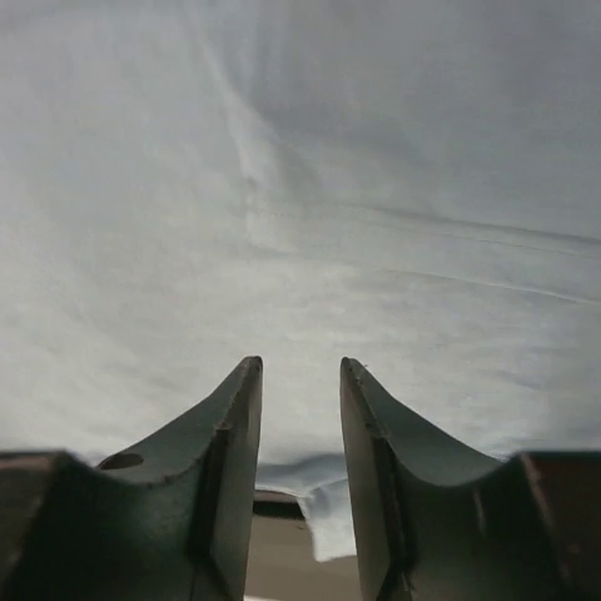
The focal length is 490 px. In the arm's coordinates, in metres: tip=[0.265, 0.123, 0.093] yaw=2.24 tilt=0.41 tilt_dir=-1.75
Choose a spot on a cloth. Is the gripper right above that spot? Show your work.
Cloth: at (443, 193)
Spot straight below the gripper: (354, 251)
Offset right in the picture ≈ 0.035 m
Offset up in the picture ≈ 0.030 m
Picture right, in the arm's axes = (cos(yaw), sin(yaw)) = (cos(2.24), sin(2.24)) = (-0.620, 0.784)
Picture up, in the arm's axes = (-sin(yaw), cos(yaw)) = (-0.784, -0.620)
Move = offset right × picture right + offset up × picture up = 0.035 × (-0.620, 0.784) + 0.030 × (-0.784, -0.620) = (-0.045, 0.009) m
Target = tip + move = (0.265, 0.123) + (-0.045, 0.009) = (0.220, 0.132) m
Distance to move = √((-0.045)² + 0.009²) = 0.046 m
Lined up (within 0.02 m)? 0.046 ≥ 0.02, so no
